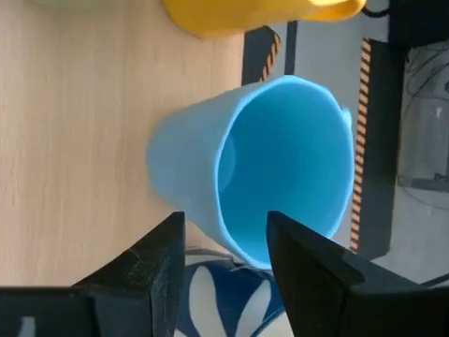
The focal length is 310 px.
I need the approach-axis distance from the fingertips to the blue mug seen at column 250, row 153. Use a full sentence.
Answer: Measured along the approach axis, the fingertips are short of the blue mug seen at column 250, row 153 by 4.2 inches.
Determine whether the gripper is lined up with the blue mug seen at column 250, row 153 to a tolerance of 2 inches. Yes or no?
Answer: Yes.
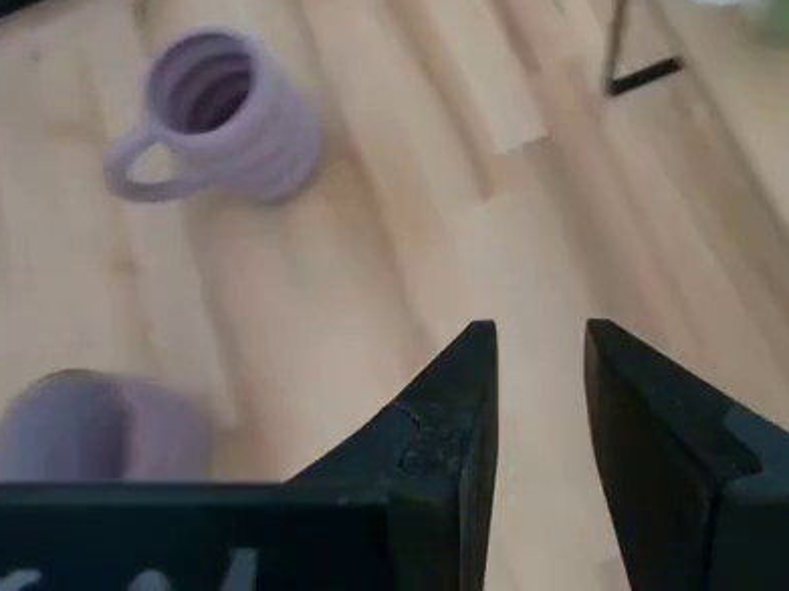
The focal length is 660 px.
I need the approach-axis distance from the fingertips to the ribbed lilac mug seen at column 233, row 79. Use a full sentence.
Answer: Measured along the approach axis, the fingertips are short of the ribbed lilac mug seen at column 233, row 79 by 13.7 inches.
